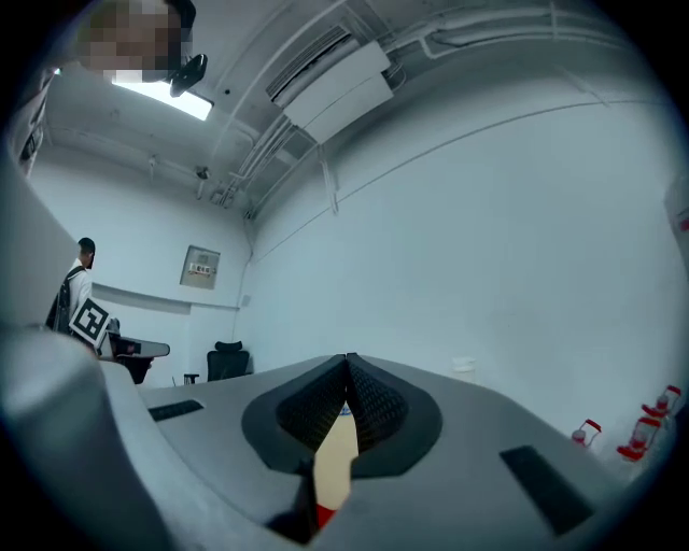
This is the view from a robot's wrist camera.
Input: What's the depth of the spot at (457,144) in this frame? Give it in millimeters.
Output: 762 millimeters
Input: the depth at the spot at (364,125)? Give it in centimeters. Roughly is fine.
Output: 138 centimeters
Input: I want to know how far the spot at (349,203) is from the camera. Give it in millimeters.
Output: 1231 millimeters
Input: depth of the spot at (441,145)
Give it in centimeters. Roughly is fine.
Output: 83 centimeters
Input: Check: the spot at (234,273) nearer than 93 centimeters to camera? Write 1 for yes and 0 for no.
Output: 0
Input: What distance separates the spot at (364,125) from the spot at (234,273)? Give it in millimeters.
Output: 2507 millimeters
